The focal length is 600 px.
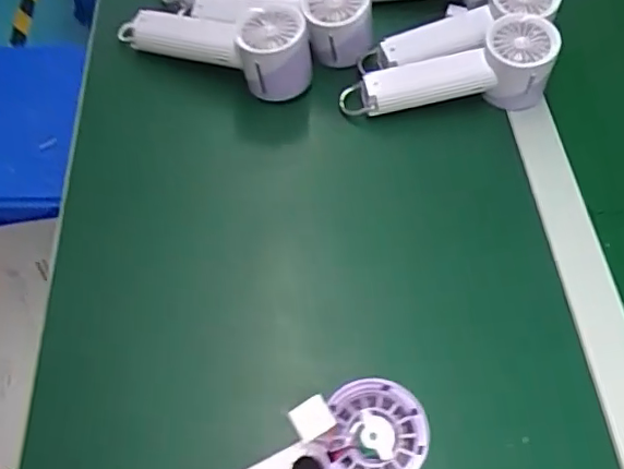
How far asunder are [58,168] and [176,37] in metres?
0.580

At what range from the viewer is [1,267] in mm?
1144

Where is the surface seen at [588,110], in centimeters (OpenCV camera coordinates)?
(26.2, -11.8, 56.8)

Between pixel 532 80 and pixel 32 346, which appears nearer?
pixel 532 80

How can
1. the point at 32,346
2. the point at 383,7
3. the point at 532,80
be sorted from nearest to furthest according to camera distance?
1. the point at 532,80
2. the point at 383,7
3. the point at 32,346

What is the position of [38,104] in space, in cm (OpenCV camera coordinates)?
(-49.2, -23.5, 109.8)

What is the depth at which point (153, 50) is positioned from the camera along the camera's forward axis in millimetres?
589

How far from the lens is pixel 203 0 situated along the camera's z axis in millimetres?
577

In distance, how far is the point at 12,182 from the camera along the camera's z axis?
104.3 centimetres

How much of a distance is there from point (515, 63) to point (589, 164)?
0.155m

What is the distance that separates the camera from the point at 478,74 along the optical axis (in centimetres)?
54.6

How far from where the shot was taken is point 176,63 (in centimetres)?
58.5

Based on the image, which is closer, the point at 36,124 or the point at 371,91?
the point at 371,91

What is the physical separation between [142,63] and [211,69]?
0.274ft

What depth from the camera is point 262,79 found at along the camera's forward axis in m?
0.543

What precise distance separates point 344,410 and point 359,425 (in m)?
0.013

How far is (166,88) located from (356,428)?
39.2 centimetres

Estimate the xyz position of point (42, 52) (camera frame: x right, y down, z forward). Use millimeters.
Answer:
(-502, -338, 1132)

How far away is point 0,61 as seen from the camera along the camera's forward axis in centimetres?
112.8

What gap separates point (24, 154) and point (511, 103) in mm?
865

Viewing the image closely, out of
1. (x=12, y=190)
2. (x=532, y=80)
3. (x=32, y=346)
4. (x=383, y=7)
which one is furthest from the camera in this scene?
(x=32, y=346)

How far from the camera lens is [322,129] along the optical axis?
56.2 cm

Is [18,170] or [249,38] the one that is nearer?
[249,38]
